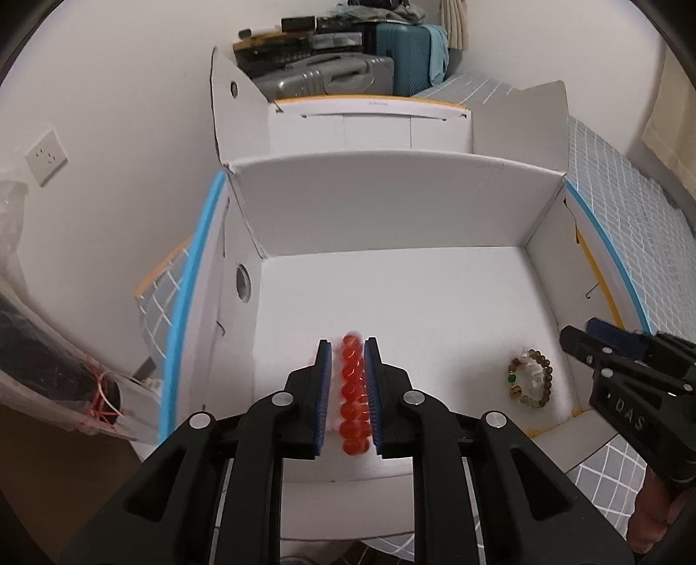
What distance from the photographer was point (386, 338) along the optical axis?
23.8 cm

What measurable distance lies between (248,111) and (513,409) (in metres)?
0.42

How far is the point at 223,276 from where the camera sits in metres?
0.18

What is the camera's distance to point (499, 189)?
0.721 feet

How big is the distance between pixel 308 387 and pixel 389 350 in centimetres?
15.9

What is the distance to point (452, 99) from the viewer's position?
632 millimetres

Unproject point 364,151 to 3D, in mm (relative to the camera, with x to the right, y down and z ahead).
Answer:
(14, -104, 189)

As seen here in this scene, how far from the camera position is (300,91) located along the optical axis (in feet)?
1.38

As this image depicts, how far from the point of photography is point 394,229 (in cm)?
26.5

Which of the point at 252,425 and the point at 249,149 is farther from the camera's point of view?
the point at 249,149

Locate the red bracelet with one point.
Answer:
(355, 391)

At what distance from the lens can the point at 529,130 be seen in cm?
24.1

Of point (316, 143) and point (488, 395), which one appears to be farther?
point (316, 143)

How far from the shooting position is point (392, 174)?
20.8cm

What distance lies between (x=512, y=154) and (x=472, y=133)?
0.13 m

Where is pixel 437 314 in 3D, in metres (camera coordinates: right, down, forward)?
(0.088, 0.028, 0.250)

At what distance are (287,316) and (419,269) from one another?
5.68 inches

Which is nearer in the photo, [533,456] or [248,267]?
[533,456]
